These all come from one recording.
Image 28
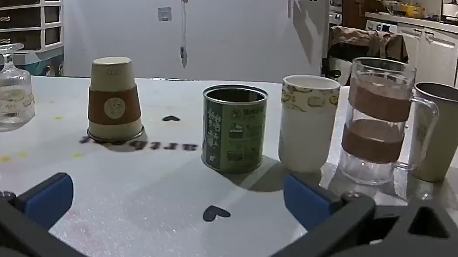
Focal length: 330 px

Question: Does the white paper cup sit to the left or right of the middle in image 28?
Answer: Left

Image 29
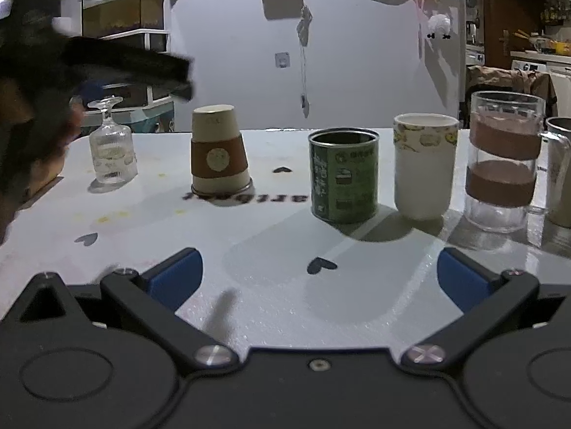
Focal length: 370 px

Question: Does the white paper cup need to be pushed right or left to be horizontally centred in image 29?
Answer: Left

